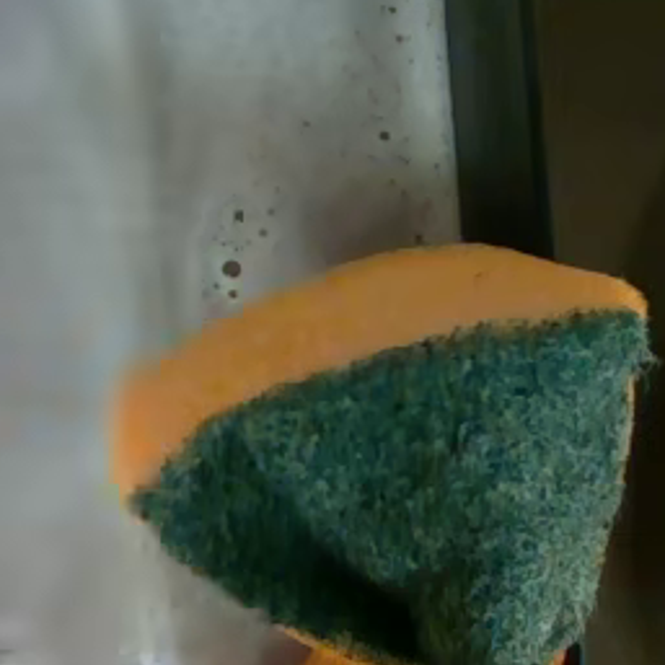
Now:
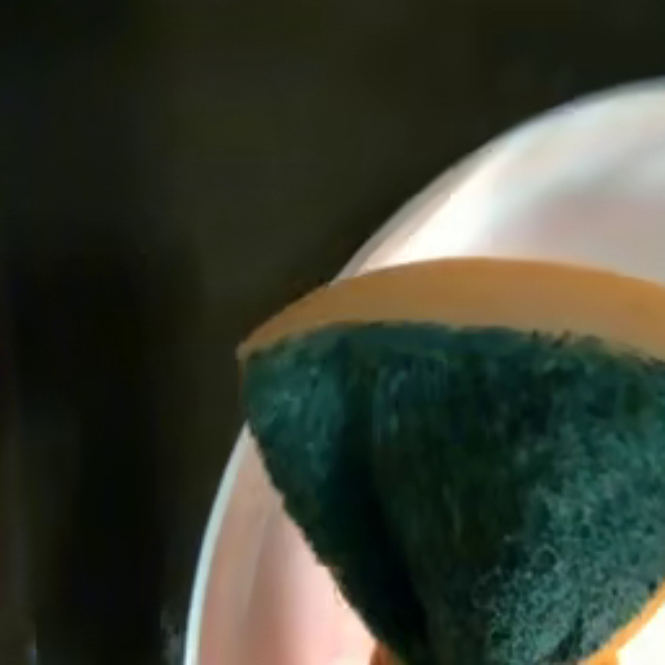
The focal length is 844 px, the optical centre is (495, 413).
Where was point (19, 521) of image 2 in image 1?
hidden
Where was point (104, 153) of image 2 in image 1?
[628, 111]
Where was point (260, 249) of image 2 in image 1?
out of view
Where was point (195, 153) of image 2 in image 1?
out of view
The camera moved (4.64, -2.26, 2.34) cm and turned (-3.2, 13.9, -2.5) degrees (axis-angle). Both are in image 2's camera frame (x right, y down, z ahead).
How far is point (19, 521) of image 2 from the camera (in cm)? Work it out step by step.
Match in image 1: hidden, so can't triangulate
Estimated depth ≈ 12.0 cm
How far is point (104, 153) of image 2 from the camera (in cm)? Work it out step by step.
Match in image 1: (628, 111)
Lens distortion: small
Without the rotation = (628, 111) rotated by (3.2, -13.9, 2.5) degrees = (437, 62)
Parallax in x = 437 - 104 = 333 px
Pixels from centre = 437 - 495 = -58 px
Depth = (focal length × move right - pixels from centre × move ahead) / parallax = (844 × 4.64 - (-58) × 2.34) / 333 = (3916.16 - (-135.72)) / 333 = 4051.88 / 333 = 12.2 cm
